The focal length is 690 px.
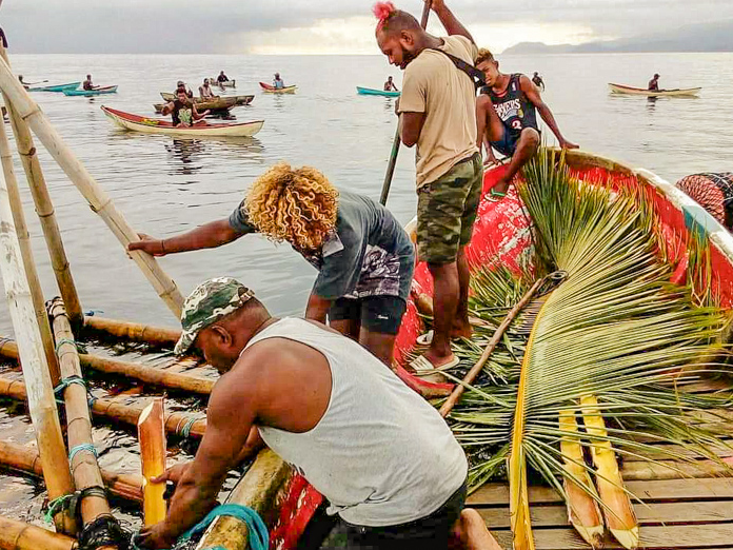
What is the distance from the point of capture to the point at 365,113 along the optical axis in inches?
1497

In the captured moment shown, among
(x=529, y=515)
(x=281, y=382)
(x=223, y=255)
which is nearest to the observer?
(x=281, y=382)

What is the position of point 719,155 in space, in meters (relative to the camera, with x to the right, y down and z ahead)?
(11.06, -3.74, 21.63)

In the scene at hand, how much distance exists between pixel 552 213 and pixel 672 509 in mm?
4077

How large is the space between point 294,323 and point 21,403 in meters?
4.45

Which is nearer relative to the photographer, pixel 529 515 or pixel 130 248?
pixel 529 515

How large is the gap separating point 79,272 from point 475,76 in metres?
8.44

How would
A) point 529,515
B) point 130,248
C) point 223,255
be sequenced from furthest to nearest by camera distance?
point 223,255
point 130,248
point 529,515

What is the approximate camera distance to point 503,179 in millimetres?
7205

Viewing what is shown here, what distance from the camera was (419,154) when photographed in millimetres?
4376

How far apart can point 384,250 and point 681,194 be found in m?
3.29

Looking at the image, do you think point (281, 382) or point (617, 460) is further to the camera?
point (617, 460)

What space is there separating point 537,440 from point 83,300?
8.15 meters

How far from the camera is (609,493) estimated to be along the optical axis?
2826 millimetres

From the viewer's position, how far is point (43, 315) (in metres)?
5.25

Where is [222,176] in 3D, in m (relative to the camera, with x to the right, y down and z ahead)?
(-3.98, -2.73, 19.12)

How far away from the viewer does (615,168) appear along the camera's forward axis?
707 centimetres

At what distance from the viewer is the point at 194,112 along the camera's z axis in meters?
26.3

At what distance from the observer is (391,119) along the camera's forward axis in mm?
34596

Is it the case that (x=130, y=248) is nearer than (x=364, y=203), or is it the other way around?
(x=364, y=203)

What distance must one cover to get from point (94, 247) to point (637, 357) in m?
10.6

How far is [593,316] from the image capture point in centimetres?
444

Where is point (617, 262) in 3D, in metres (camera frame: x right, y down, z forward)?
(1.94, -0.09, 5.34)
